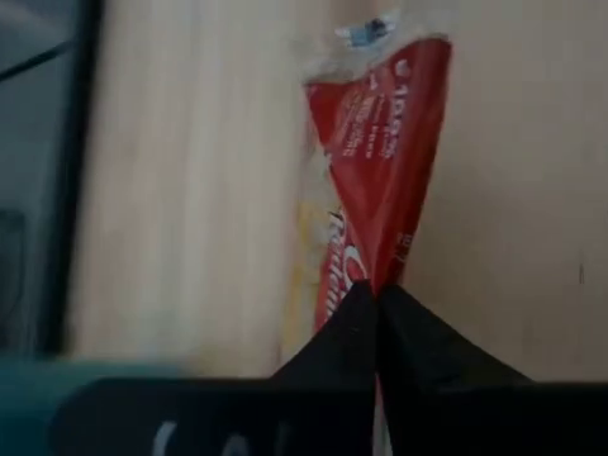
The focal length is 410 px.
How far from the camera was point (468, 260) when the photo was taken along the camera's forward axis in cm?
17.4

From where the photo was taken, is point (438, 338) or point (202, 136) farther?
point (202, 136)

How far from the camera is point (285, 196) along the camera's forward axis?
0.240 metres

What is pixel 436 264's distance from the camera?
0.597ft

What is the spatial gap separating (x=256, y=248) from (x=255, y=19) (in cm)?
15.6

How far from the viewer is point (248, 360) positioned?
0.779 ft

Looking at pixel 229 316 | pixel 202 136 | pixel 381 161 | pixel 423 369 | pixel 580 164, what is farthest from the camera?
pixel 202 136

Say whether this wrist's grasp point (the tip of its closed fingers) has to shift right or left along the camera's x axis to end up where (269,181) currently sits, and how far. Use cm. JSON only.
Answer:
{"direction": "left", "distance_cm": 4.1}

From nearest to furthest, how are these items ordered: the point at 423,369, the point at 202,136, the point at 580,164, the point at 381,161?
the point at 423,369 → the point at 381,161 → the point at 580,164 → the point at 202,136

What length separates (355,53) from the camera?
123mm

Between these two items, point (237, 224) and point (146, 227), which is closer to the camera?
point (237, 224)

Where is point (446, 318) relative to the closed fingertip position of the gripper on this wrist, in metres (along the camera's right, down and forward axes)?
(0.043, 0.020, 0.068)

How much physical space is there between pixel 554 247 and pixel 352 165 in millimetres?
99

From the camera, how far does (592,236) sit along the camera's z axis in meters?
0.147

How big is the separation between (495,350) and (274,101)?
187 millimetres

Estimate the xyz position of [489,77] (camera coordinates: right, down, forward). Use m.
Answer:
(0.085, -0.069, 0.180)

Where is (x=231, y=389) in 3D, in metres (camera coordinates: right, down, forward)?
(-0.006, 0.014, 0.035)

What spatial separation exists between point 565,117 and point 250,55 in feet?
0.651

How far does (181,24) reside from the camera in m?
0.329

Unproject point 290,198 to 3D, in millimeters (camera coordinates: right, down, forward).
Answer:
(-7, -17, 238)

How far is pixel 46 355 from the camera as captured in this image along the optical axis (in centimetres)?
35.0

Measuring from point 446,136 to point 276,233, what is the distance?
108 mm

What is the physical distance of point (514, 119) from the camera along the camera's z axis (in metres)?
0.171

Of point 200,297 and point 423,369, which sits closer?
point 423,369

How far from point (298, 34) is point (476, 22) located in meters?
0.110

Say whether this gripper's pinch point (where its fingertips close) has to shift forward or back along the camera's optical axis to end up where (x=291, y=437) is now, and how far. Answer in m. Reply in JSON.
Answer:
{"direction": "back", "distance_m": 0.073}

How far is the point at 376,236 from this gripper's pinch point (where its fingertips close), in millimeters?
20
